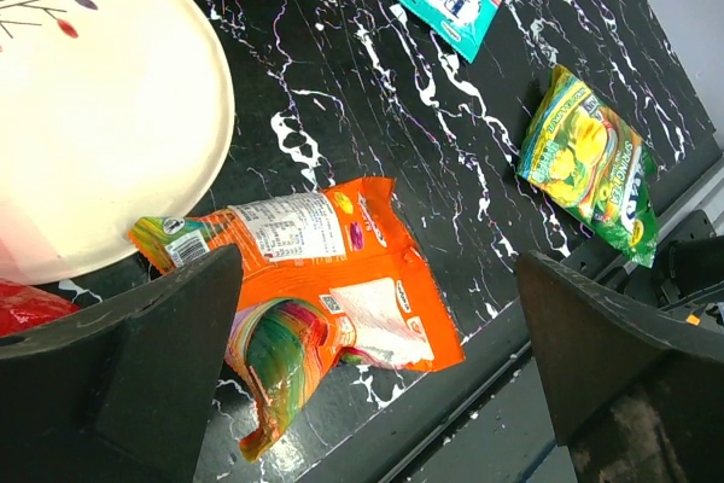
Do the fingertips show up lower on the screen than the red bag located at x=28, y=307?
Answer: No.
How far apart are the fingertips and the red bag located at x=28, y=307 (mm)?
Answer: 146mm.
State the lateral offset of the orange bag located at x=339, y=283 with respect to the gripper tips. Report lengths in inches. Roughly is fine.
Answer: Approximately 1in left.
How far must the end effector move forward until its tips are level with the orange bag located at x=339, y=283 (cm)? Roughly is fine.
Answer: Approximately 5cm.
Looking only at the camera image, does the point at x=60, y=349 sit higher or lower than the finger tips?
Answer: In the camera image, the point at x=60, y=349 appears lower than the finger tips.
